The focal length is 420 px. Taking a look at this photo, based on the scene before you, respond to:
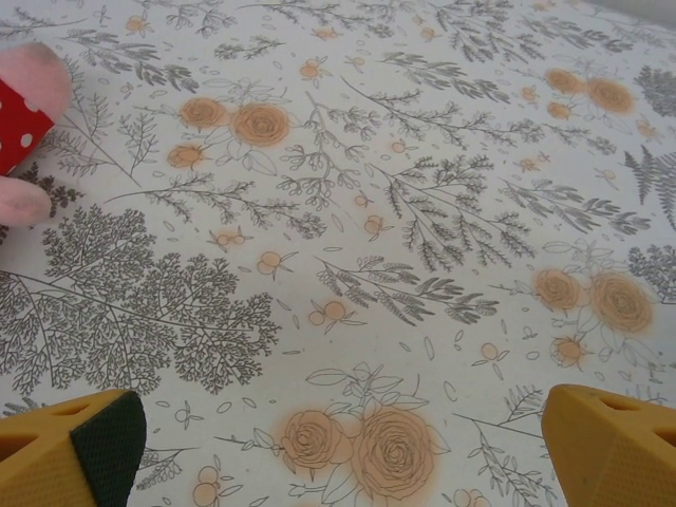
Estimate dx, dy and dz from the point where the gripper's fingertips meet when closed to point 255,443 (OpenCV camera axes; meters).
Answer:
(-0.040, 0.056, 0.106)

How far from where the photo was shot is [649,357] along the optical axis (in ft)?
0.80

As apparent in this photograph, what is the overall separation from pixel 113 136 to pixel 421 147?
0.21 m

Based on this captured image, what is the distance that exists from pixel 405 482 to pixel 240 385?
0.306ft

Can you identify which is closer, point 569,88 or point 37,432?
point 37,432

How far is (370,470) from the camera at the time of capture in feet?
0.66

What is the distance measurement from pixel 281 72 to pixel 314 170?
0.309 feet

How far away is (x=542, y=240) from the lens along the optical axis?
10.74 inches

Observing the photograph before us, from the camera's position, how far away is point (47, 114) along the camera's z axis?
23.4 centimetres

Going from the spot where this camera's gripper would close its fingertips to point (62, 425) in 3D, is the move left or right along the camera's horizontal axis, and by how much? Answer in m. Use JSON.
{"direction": "left", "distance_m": 0.050}

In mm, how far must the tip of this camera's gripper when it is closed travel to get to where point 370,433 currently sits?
127

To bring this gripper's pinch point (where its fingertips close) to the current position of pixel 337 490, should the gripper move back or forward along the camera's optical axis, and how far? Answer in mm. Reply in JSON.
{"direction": "forward", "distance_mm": 101}

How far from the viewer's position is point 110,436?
8.2cm

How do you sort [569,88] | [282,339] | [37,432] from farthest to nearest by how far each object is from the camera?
[569,88], [282,339], [37,432]

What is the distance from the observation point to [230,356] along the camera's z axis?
0.22 metres

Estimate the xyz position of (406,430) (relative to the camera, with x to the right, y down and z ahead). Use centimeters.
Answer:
(3.7, 9.0, 21.0)

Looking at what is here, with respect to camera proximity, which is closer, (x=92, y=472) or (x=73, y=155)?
(x=92, y=472)

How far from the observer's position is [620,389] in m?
0.23

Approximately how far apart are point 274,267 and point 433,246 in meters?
0.10

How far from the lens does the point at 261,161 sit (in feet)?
0.90

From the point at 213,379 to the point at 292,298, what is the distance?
59 millimetres

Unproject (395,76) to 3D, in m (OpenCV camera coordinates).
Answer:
(0.049, -0.140, 0.326)

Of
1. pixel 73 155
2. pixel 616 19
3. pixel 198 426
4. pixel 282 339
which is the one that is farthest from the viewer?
pixel 616 19

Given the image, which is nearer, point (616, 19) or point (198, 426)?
point (198, 426)

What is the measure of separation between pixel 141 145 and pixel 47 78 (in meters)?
0.06

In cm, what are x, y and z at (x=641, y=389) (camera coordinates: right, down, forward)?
(17.6, 7.7, 23.5)

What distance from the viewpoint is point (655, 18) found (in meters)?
0.41
